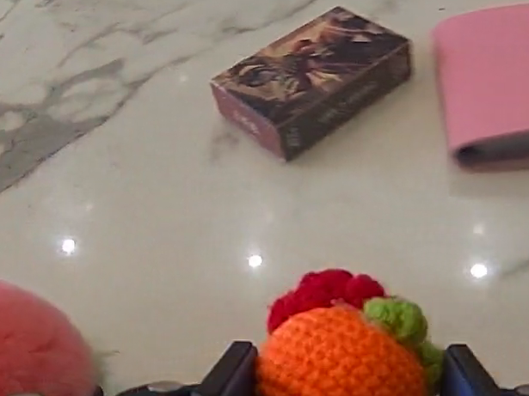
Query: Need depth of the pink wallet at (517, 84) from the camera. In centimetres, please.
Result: I'd say 28.9 centimetres.
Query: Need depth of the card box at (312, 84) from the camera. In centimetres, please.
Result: I'd say 30.0 centimetres.
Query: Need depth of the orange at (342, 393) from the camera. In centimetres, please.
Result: I'd say 11.6 centimetres.
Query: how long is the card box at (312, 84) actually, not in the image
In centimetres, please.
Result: around 9.1 centimetres
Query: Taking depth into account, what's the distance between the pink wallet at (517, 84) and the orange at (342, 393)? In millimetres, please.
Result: Roughly 211 millimetres in a straight line.
